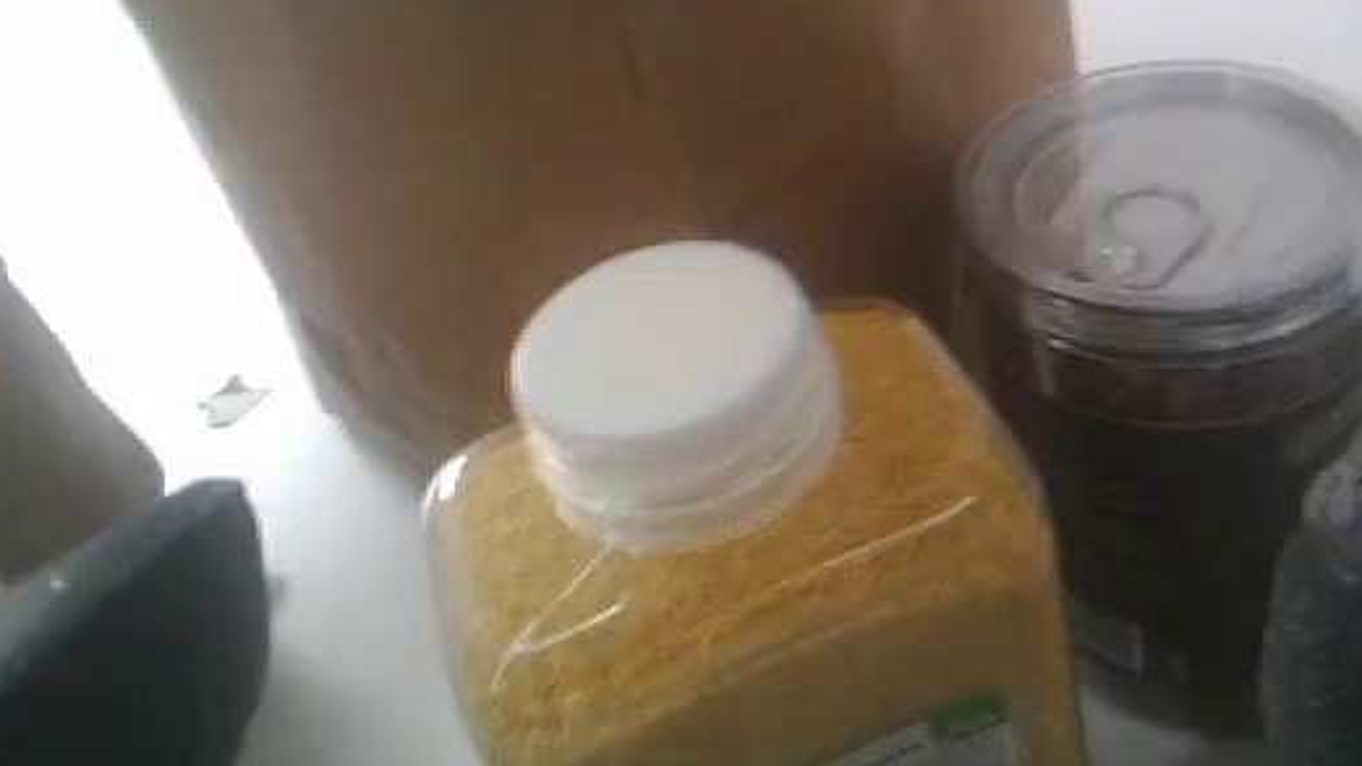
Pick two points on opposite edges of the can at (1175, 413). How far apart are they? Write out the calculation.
Actual size ≈ 13.8 cm
Endpoints: (1175, 64), (1175, 722)
Apparent size = 722 − 64 = 658 px
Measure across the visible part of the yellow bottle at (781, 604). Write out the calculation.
Actual size ≈ 8.1 cm
Endpoints: (453, 654), (1055, 563)
Apparent size = √((1055 − 453)² + (654 − 563)²) = 609 px
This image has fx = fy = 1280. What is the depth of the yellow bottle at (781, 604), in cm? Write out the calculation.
Distance = focal length × actual size ÷ apparent size = 1280 × 8.1 ÷ 609 = 17.0 cm
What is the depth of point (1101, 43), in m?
0.518
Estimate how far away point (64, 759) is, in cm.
8.0
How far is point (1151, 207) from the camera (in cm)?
23.1
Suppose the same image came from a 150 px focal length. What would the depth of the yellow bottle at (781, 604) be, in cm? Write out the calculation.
Distance = focal length × actual size ÷ apparent size = 150 × 8.1 ÷ 609 = 2.0 cm
